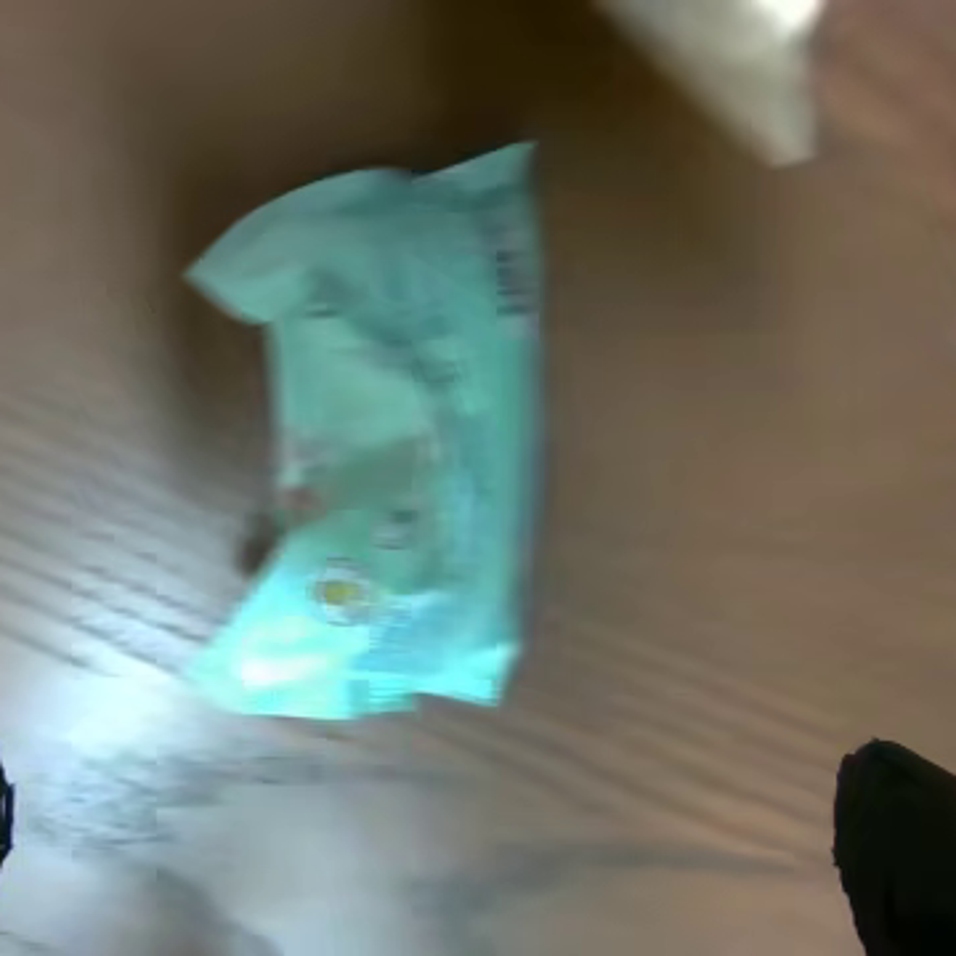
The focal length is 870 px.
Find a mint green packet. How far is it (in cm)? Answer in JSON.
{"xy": [378, 266], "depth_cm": 16.4}
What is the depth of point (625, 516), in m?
0.226
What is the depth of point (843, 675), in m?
0.243
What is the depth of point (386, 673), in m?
0.177
